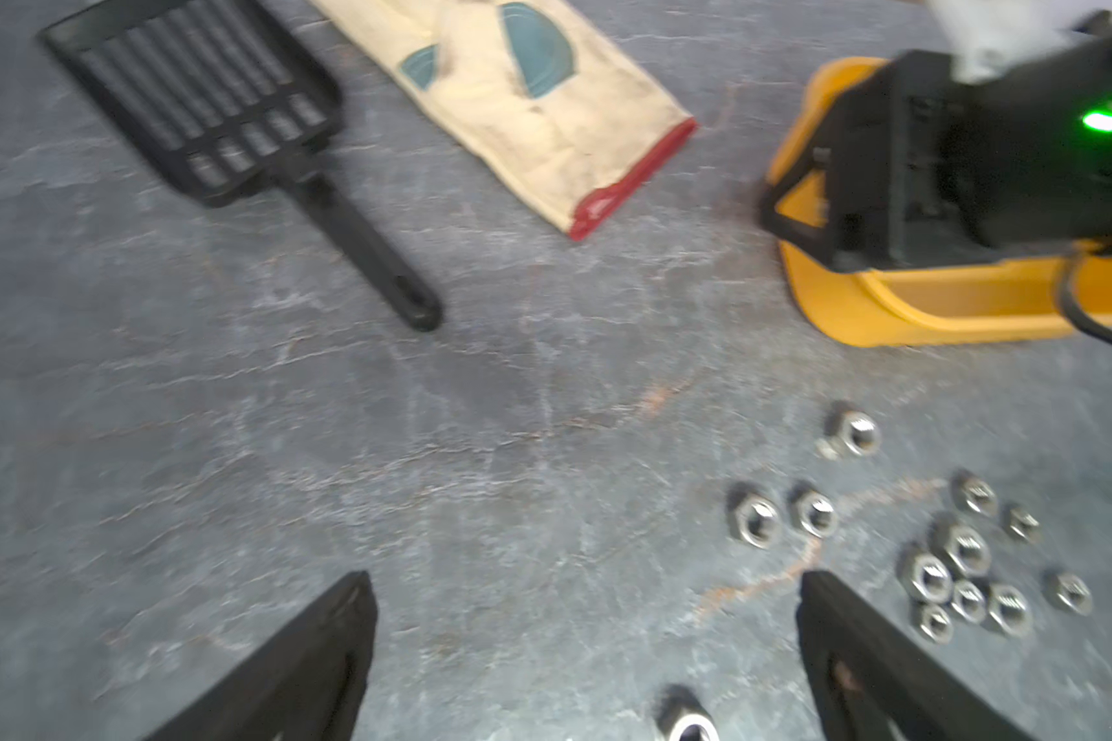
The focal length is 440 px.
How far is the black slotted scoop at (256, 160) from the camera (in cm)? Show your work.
Actual size: about 9.4 cm
Opposite edges: (211, 206), (337, 82)
Apparent size = sqrt((337 - 211)^2 + (206 - 82)^2) = 177 px
Depth = focal length * actual size / apparent size = 440 * 9.4 / 177 = 23.4 cm
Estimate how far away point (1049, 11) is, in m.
0.115
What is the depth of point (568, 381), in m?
0.245
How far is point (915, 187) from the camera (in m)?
0.145
